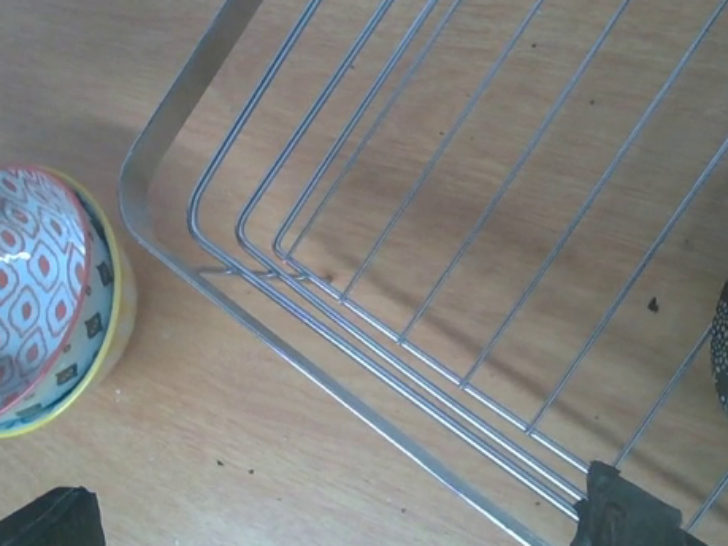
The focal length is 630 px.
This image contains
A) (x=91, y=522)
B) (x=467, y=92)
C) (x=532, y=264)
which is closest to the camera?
(x=91, y=522)

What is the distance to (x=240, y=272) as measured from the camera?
0.927 ft

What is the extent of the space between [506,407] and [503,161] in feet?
0.346

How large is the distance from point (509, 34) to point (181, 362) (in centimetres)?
21.6

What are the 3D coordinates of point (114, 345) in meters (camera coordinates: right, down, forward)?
(-0.106, 0.031, 0.260)

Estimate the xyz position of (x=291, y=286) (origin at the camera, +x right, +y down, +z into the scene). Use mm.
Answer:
(-34, 6, 289)

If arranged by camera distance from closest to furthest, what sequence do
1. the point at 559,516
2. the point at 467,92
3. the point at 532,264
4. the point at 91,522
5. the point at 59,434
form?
the point at 91,522, the point at 559,516, the point at 532,264, the point at 467,92, the point at 59,434

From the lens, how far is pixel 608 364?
0.250 meters

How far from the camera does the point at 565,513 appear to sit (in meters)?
0.238

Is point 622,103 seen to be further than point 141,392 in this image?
No

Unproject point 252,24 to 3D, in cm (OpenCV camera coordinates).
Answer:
(-5.8, -12.8, 32.4)

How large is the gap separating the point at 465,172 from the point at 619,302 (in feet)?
0.282

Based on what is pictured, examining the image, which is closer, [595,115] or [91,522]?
[91,522]

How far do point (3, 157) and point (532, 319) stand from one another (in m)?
0.306

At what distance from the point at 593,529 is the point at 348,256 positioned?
0.208 metres

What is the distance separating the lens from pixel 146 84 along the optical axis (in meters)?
0.336

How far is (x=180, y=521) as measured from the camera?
284 millimetres

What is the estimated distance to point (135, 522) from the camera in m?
0.289

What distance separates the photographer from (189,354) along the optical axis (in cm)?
29.9

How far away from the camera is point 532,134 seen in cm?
27.6

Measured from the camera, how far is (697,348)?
22.2 centimetres

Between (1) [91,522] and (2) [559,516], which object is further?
(2) [559,516]

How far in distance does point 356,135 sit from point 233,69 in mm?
79
